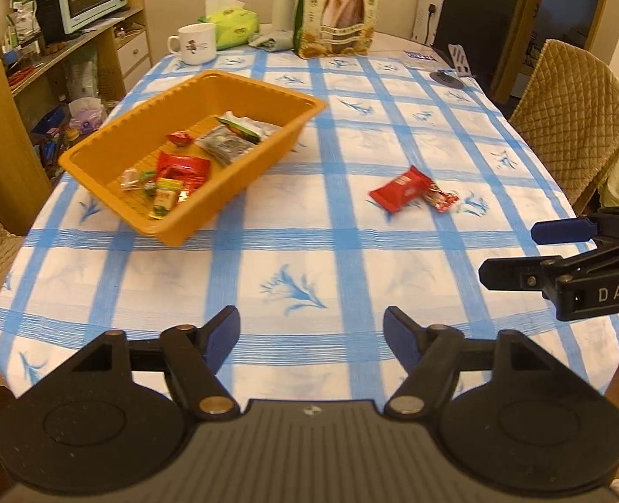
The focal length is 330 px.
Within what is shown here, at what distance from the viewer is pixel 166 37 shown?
1.147 metres

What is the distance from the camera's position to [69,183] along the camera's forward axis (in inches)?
13.70

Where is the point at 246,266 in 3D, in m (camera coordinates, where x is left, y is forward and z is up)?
(0.058, 0.296, -0.014)

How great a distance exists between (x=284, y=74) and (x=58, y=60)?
0.721m

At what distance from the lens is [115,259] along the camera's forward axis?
287mm

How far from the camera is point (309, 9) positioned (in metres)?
0.526

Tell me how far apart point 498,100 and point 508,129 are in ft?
8.027

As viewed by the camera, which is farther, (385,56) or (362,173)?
(385,56)

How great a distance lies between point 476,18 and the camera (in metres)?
0.811

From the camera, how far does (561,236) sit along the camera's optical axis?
0.183 metres

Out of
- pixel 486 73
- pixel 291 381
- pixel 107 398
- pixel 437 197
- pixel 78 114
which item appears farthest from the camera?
pixel 486 73

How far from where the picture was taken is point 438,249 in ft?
1.060

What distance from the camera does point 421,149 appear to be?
1.425 feet

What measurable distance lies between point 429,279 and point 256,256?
0.168 metres

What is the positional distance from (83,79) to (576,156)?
5.650 ft

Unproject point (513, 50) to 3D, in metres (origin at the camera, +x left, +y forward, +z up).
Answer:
(-1.727, 1.936, 1.661)

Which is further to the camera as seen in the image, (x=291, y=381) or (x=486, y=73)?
(x=486, y=73)

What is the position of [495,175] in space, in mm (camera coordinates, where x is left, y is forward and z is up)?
(-278, 419, 111)

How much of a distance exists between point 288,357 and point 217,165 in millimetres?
248

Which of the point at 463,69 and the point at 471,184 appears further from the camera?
the point at 463,69

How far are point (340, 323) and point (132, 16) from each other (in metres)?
1.530

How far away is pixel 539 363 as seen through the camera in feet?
0.222

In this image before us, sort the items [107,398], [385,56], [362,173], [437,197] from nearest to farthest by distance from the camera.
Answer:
[107,398]
[437,197]
[362,173]
[385,56]
